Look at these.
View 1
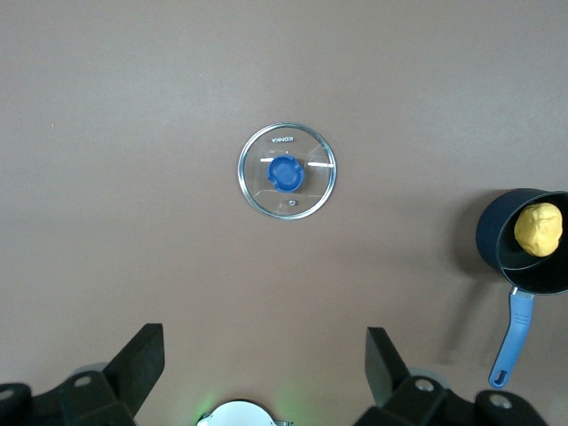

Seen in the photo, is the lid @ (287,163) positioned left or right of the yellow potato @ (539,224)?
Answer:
Left
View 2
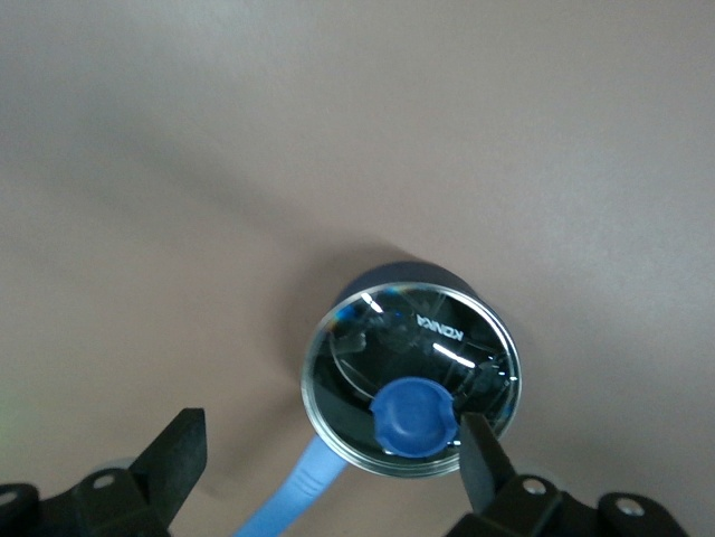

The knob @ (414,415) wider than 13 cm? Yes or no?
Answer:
No
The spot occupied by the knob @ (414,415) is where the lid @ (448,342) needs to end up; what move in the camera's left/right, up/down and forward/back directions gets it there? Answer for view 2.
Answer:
Left 3.6 cm; down 4.0 cm; back 6.5 cm
